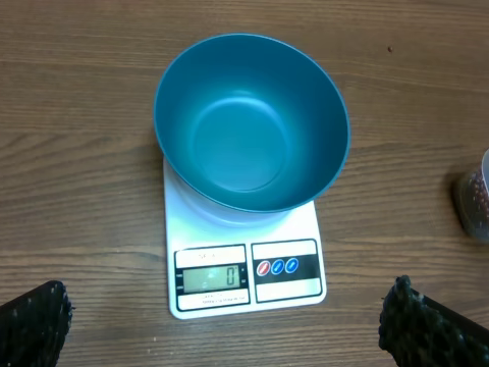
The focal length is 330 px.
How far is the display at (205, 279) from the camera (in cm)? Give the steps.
Real size ≈ 5.1 cm
Edge pixels: (184, 281), (238, 276)
Size in the image = √((238 - 184)² + (281 - 276)²) = 54 px
Depth = focal length × real size / size in the image = 330 × 5.1 / 54 = 31.2 cm
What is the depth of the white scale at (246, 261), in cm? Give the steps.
Real size ≈ 15.0 cm
Edge pixels: (167, 239), (319, 234)
Size in the image = √((319 - 167)² + (239 - 234)²) = 152 px
Depth = focal length × real size / size in the image = 330 × 15.0 / 152 = 32.6 cm
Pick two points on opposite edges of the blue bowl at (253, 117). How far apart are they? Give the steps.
Real size ≈ 15.8 cm
Edge pixels: (252, 35), (252, 211)
Size in the image = 211 - 35 = 176 px
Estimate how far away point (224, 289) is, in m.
0.305
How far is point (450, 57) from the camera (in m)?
0.492
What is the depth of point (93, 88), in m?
0.369
